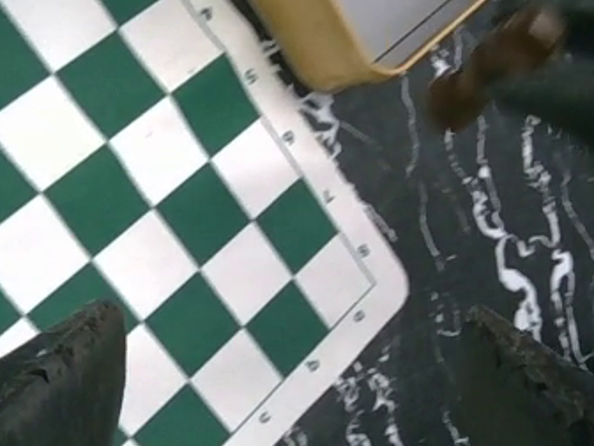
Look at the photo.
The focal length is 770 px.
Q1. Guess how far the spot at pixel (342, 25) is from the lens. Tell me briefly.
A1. Approximately 34.5 cm.

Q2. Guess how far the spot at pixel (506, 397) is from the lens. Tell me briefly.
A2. Approximately 11.3 cm.

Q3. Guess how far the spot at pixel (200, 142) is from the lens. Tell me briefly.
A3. Approximately 36.5 cm.

